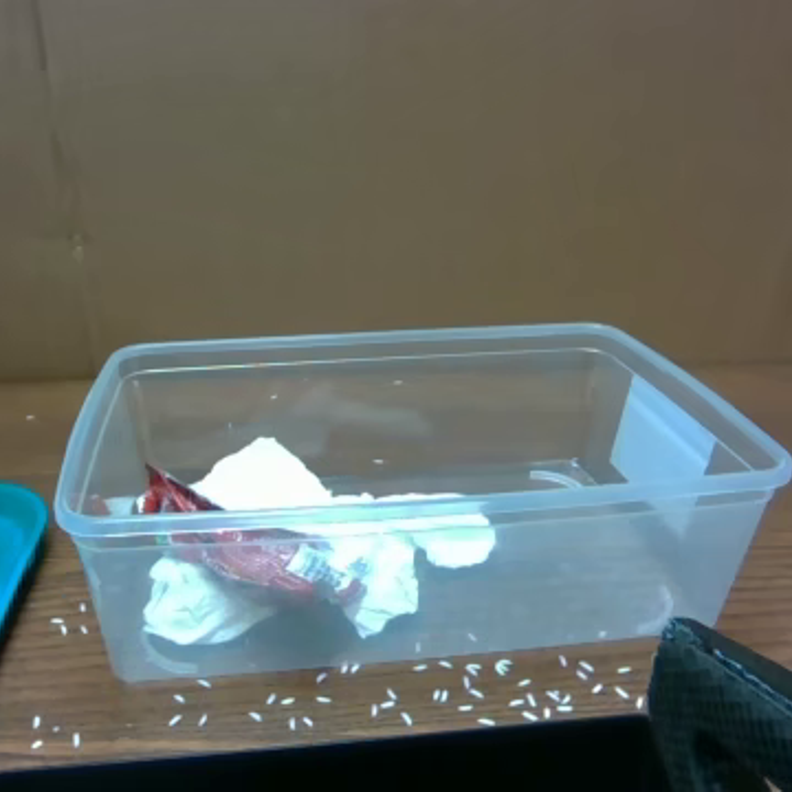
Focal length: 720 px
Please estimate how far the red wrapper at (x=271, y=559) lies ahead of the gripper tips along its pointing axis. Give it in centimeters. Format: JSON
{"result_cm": 16.8}
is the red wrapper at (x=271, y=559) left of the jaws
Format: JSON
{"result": true}
